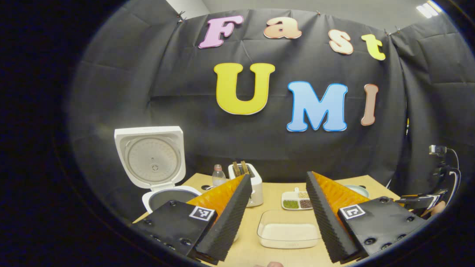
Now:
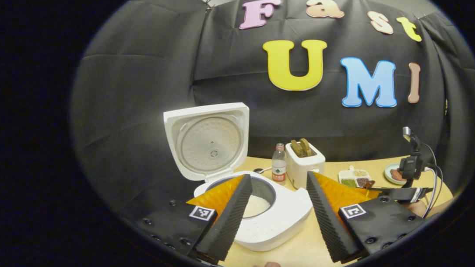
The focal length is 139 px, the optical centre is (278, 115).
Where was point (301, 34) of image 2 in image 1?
[252, 57]
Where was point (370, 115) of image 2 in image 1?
[316, 140]
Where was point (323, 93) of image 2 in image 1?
[269, 117]
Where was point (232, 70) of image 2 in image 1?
[185, 89]
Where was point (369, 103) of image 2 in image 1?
[315, 127]
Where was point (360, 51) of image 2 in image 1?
[312, 74]
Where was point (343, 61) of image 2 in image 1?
[290, 85]
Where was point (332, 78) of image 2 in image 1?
[278, 102]
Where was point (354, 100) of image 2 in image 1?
[300, 125]
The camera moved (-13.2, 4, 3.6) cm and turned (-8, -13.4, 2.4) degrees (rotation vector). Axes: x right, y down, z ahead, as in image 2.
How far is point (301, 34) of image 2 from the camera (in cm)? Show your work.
In image 1: (252, 57)
Lens distortion: too large to triangulate
Estimated depth: about 68.3 cm
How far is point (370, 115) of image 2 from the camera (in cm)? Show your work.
In image 1: (316, 140)
Lens distortion: too large to triangulate
Estimated depth: about 68.9 cm
